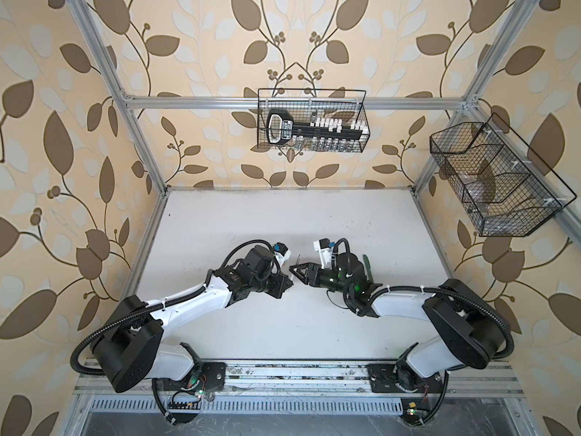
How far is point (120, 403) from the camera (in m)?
0.72
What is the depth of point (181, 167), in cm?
118.0
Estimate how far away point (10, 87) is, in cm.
55.5
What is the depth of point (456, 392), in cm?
73.2
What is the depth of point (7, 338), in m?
0.55
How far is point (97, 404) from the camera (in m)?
0.72
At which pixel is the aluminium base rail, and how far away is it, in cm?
(252, 387), 73.8 cm
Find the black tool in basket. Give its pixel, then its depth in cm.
(281, 129), 85.3 cm
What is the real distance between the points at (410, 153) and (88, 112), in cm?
116.0
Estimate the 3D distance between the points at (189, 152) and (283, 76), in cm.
49.1
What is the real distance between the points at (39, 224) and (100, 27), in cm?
59.0
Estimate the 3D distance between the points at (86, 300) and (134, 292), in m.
0.17
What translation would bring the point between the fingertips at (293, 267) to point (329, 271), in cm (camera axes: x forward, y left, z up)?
-7.4, -9.9, 0.4
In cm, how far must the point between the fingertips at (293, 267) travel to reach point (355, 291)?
21.9
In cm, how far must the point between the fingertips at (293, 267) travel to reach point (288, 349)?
24.2
